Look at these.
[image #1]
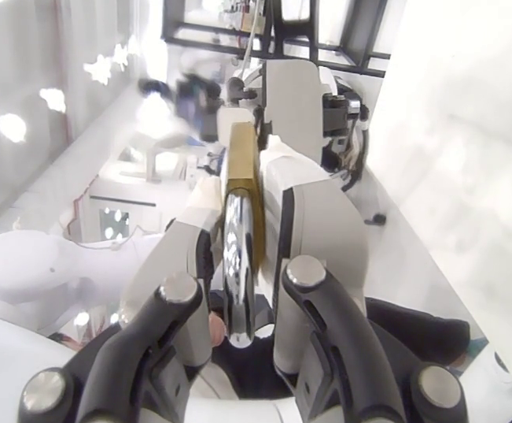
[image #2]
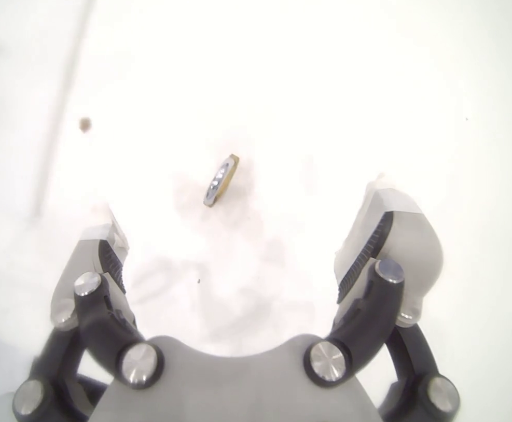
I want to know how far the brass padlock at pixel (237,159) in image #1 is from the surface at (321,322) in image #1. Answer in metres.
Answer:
0.06 meters
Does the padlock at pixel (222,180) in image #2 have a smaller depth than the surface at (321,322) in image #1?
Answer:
No
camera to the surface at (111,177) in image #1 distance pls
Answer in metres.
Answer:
5.02 meters
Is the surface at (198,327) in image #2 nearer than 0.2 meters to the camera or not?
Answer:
No
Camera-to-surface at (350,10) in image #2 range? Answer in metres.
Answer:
0.21 meters
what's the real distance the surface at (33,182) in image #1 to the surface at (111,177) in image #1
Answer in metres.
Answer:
0.97 meters
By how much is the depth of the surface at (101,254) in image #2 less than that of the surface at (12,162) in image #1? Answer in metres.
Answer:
4.52 meters
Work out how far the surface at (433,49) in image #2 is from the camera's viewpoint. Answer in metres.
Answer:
0.22 meters
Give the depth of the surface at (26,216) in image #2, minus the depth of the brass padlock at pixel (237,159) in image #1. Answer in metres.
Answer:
0.10 meters
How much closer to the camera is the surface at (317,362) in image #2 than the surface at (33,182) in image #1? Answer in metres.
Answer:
4.77 meters
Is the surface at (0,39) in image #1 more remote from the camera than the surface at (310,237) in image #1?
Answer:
Yes
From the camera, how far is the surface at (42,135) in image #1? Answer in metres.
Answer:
4.98 meters
